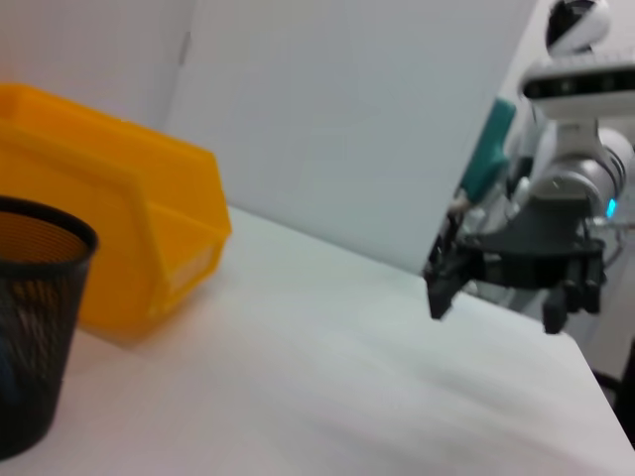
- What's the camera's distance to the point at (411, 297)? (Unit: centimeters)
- Looks like 70.2 cm.
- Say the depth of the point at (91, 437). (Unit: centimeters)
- The camera is 32.2 cm from the point at (91, 437).
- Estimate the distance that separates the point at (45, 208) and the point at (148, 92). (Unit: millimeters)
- About 474 mm.
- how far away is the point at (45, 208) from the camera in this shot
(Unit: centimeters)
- It's roughly 31.8 cm from the lens.
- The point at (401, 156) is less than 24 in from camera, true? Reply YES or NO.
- NO
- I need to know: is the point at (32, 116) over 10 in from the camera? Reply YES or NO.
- YES
